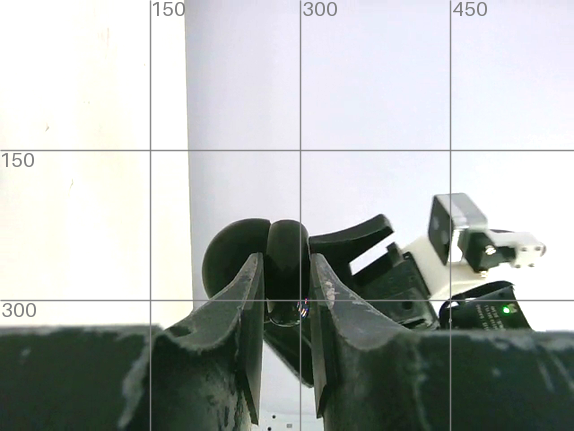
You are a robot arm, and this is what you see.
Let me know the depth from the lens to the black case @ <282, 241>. 146 mm.
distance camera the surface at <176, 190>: 624 mm.
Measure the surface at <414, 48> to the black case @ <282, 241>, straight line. 701 mm.
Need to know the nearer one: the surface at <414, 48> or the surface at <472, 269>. The surface at <472, 269>.
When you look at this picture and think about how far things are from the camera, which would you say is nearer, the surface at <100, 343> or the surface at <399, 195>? The surface at <100, 343>.
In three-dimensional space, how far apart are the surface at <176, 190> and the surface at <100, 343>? 622 mm.
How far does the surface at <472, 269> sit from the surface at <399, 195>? 515 mm.
